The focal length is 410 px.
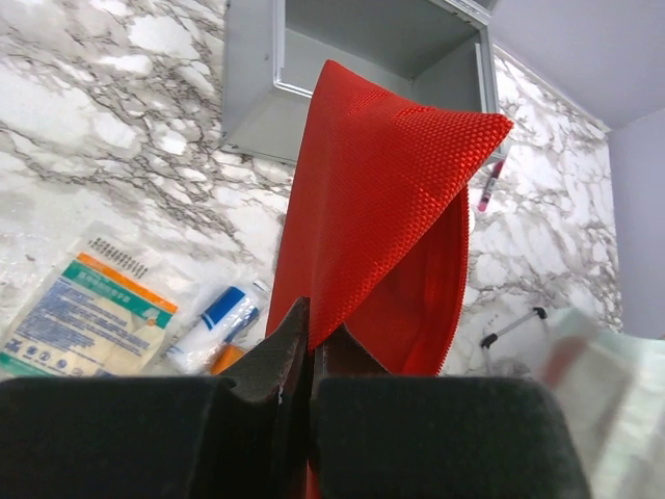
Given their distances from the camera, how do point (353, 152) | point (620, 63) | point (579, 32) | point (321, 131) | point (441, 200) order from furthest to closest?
1. point (620, 63)
2. point (579, 32)
3. point (321, 131)
4. point (353, 152)
5. point (441, 200)

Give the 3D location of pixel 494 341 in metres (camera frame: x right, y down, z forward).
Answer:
(0.203, 0.112, 0.522)

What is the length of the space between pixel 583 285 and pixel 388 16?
0.548 metres

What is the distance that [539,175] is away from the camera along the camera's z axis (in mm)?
672

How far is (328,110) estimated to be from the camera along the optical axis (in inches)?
5.28

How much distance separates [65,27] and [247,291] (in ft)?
0.829

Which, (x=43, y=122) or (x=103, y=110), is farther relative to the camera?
(x=103, y=110)

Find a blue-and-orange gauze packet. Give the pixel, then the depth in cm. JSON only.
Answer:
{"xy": [87, 312], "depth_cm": 28.8}

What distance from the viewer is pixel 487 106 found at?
1.389 feet

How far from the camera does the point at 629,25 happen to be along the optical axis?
62.1cm

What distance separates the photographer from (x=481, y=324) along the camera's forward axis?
1.740 ft

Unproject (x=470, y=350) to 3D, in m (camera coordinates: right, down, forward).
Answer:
(0.168, 0.121, 0.510)

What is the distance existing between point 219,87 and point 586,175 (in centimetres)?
70.1

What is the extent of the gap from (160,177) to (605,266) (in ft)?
2.527

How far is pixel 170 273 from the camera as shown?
0.330m

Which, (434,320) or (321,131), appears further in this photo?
(434,320)

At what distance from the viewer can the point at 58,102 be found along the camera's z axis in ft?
1.005

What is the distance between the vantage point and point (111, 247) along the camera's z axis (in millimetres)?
307
